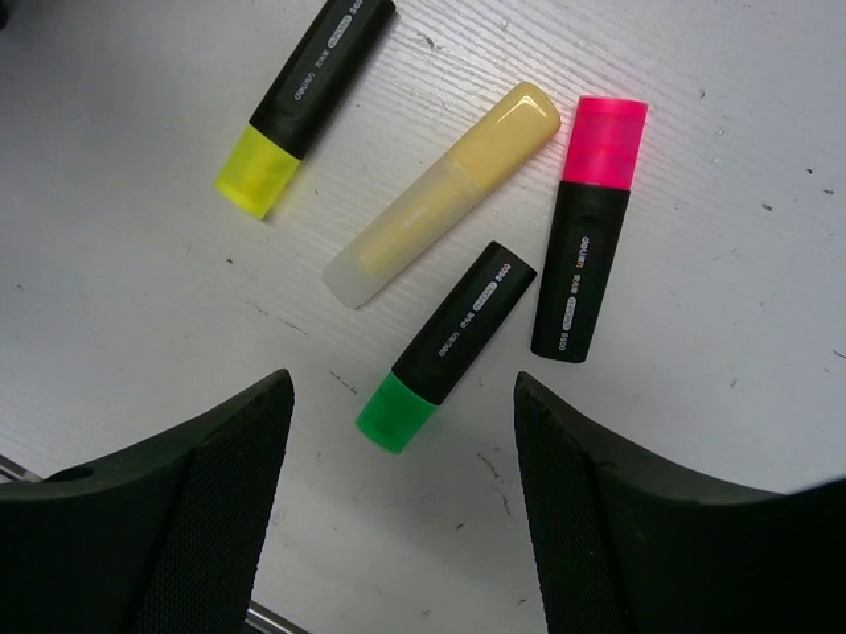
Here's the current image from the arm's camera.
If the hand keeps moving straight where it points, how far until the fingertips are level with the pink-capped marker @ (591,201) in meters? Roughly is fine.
Roughly 0.08 m ahead of the tips.
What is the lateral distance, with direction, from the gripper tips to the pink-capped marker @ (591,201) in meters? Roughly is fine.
Something like 0.07 m right.
